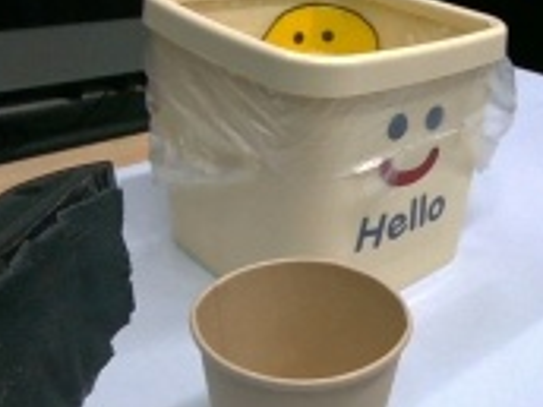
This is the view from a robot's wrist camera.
Depth of point (52, 140) from the viewer? Tell me briefly.
Answer: Depth: 221.2 cm.
point (52, 80) further than 86 cm from cam
Return a boolean.
Answer: true
What depth does the camera see point (219, 4) at? Answer in a sentence.
Answer: That's 42.1 cm.
How far away does point (149, 395) sit from the point where this was shot? Tell me briefly.
Answer: Estimated at 32.4 cm.
Give me the depth of point (93, 36). Answer in a sentence.
Answer: I'd estimate 214.1 cm.
